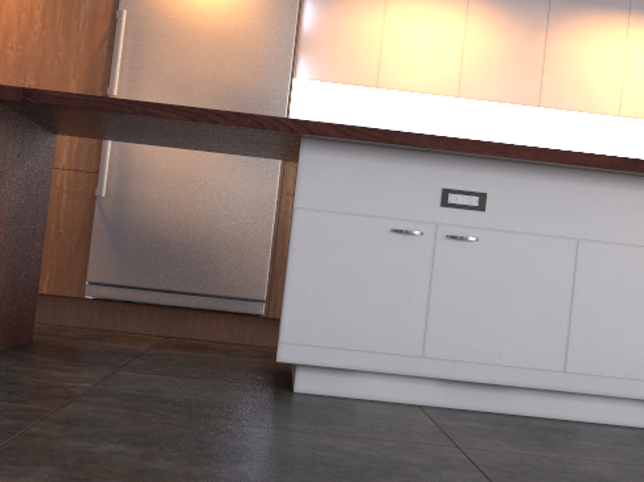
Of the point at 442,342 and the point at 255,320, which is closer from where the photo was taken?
the point at 442,342

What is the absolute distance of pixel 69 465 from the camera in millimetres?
2410

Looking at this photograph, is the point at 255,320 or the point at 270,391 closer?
the point at 270,391

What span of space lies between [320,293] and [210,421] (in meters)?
1.02

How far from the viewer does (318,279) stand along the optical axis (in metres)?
4.17

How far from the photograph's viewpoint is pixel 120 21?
618cm

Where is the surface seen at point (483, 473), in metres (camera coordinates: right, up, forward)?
(0.40, -0.57, 2.86)

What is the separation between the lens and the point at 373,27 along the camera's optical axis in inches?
270

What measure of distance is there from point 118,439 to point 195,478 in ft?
1.48

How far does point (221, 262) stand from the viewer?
621cm

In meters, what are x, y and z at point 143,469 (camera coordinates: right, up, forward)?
(-0.37, -0.47, 2.45)

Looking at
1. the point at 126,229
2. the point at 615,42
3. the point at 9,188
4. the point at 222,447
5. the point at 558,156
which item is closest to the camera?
the point at 222,447

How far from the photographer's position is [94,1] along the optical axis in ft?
20.6

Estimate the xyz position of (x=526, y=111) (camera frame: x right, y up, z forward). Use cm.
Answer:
(126, 79, 713)

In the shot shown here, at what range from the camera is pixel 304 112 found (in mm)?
7082

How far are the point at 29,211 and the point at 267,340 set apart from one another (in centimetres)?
189

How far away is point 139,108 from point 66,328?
2.37 meters

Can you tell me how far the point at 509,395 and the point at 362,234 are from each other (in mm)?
798

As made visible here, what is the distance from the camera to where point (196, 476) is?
2.44 metres

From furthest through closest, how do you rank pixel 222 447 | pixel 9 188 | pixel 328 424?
pixel 9 188, pixel 328 424, pixel 222 447

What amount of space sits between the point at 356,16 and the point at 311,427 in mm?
3980

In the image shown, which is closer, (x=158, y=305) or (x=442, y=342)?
(x=442, y=342)

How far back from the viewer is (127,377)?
4.14m
